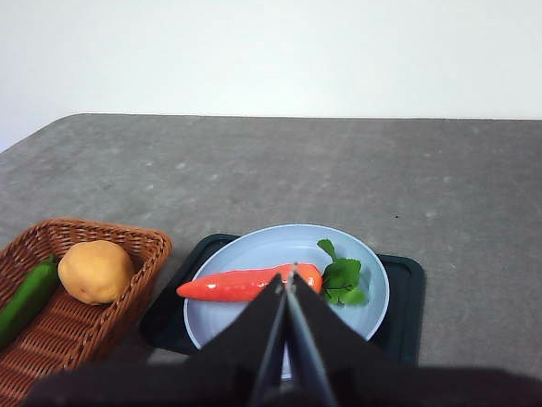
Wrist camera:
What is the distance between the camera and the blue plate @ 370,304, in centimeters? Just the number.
39.4

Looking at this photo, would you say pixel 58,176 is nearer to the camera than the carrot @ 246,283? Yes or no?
No.

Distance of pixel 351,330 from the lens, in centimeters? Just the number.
9.2

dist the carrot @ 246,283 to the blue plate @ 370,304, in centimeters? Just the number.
11.9

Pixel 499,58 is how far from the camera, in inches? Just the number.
25.0

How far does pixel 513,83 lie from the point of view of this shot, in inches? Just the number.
25.5

